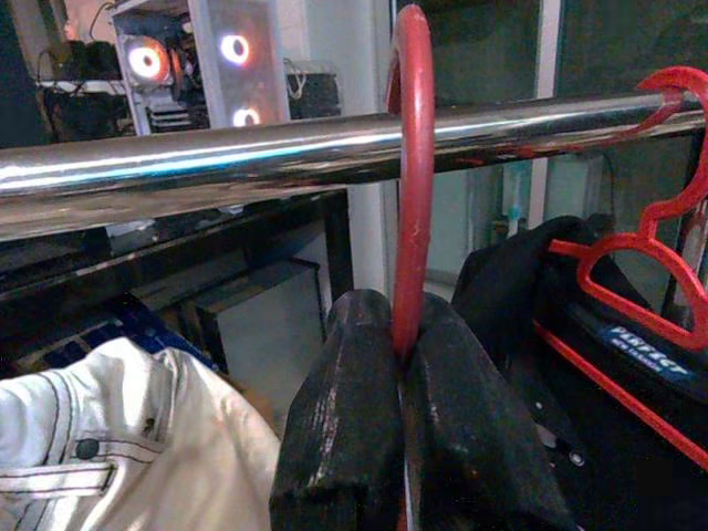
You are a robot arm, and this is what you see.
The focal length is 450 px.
**Distance to pixel (x=3, y=304) exceeds distance to pixel (x=618, y=378) by how much? I need it in centimetres. Tell me briefly.**
The front-to-back separation from pixel (x=618, y=378) back to pixel (x=3, y=304) is 39.2 centimeters.

**I want to know how far the chrome rail near (x=221, y=160) is from the camera. I need it in centimetres. Tell me briefly.**
The chrome rail near (x=221, y=160) has a depth from the camera of 11.9 centimeters.

**Can you tell how far pixel (x=96, y=408) is from the camera? I need it in centimetres. Tell me briefly.**
Pixel (x=96, y=408) appears at a camera distance of 23.3 centimeters.

